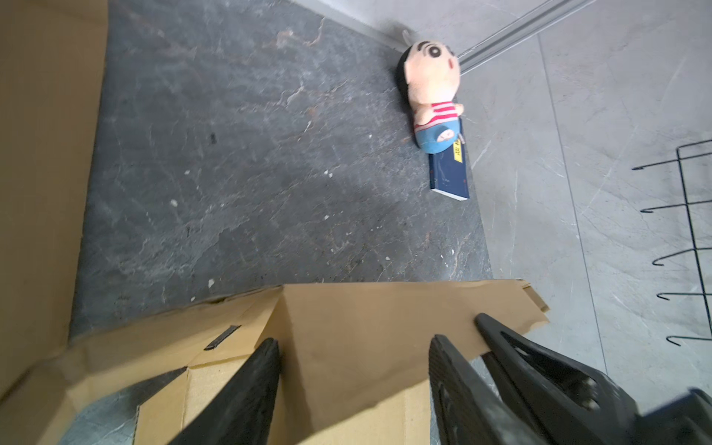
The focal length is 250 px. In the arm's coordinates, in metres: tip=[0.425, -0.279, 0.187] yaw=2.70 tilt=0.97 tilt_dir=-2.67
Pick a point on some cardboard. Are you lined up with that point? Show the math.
Cardboard: at (354, 332)
Going straight down, the gripper lands at: (349, 354)
Offset right in the picture ≈ 0.009 m
Offset up in the picture ≈ 0.005 m
Picture right, in the arm's axes = (cos(yaw), sin(yaw)) = (cos(2.70), sin(2.70)) = (-0.904, 0.427)
Picture up, in the arm's axes = (-sin(yaw), cos(yaw)) = (-0.427, -0.904)
Move = offset right * picture right + offset up * picture up = 0.009 * (-0.904, 0.427) + 0.005 * (-0.427, -0.904) = (-0.010, -0.001) m
Goal = tip + move = (0.425, -0.279) + (-0.010, -0.001) = (0.415, -0.280) m
Distance to move = sqrt((-0.010)^2 + (-0.001)^2) = 0.010 m
Lined up (within 0.02 m)? 0.010 < 0.02, so yes
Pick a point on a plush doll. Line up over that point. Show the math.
Plush doll: at (428, 67)
Going straight down, the gripper lands at: (349, 354)
Offset right in the picture ≈ 0.236 m
Offset up in the picture ≈ 0.323 m
Picture right, in the arm's axes = (cos(yaw), sin(yaw)) = (cos(2.70), sin(2.70)) = (-0.904, 0.427)
Picture up, in the arm's axes = (-sin(yaw), cos(yaw)) = (-0.427, -0.904)
Move = offset right * picture right + offset up * picture up = 0.236 * (-0.904, 0.427) + 0.323 * (-0.427, -0.904) = (-0.351, -0.191) m
Goal = tip + move = (0.425, -0.279) + (-0.351, -0.191) = (0.074, -0.470) m
Distance to move = sqrt((-0.351)^2 + (-0.191)^2) = 0.400 m
Lined up already (within 0.02 m)? 0.400 >= 0.02, so no
